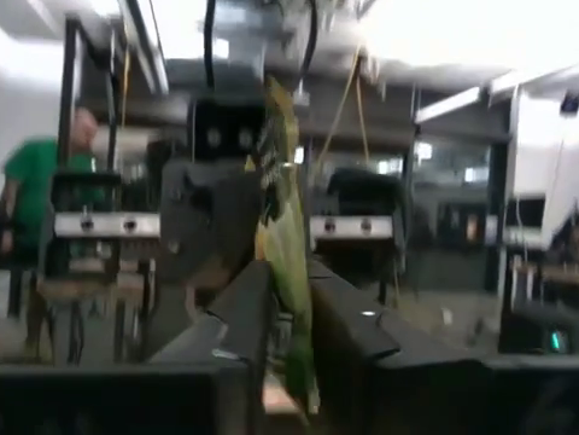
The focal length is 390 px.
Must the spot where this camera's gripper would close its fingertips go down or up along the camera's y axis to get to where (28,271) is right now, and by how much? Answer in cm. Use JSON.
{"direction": "down", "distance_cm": 19.1}

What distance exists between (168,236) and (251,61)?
4.327 metres

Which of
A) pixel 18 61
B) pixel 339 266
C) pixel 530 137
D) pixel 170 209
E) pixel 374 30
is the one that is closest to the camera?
pixel 170 209

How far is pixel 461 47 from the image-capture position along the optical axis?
408.3cm

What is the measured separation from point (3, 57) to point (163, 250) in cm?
418.0

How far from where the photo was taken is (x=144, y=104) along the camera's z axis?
3610 mm

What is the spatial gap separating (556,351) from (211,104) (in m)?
3.541

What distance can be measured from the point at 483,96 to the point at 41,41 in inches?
180.16

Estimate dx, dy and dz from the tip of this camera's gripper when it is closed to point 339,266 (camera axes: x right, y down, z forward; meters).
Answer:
(0.026, 0.009, 0.105)

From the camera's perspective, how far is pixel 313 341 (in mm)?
91

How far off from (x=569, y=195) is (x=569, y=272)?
36.68 inches

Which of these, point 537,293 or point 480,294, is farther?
point 480,294

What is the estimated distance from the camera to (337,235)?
0.670ft

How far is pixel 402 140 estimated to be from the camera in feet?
15.433

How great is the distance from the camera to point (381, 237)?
0.212m

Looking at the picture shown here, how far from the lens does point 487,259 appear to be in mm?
4571

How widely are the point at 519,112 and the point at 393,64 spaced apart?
1.411 m

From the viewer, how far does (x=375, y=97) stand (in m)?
4.678

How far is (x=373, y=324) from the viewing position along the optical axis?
0.232 ft

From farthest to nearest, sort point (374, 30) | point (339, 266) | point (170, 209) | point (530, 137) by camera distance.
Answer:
point (530, 137) > point (374, 30) > point (339, 266) > point (170, 209)

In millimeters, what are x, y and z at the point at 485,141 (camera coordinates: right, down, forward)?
(2188, -850, 4583)

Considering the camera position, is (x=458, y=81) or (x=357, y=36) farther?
(x=458, y=81)

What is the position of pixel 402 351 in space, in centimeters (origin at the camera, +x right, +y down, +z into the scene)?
(1.7, 2.0, 6.1)

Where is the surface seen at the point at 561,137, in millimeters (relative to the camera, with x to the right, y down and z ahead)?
(2638, -784, 4029)

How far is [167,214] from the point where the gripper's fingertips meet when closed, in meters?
0.084

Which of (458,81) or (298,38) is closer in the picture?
(298,38)

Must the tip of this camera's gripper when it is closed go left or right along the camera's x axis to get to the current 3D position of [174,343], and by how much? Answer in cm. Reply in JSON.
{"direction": "left", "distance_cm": 1.9}
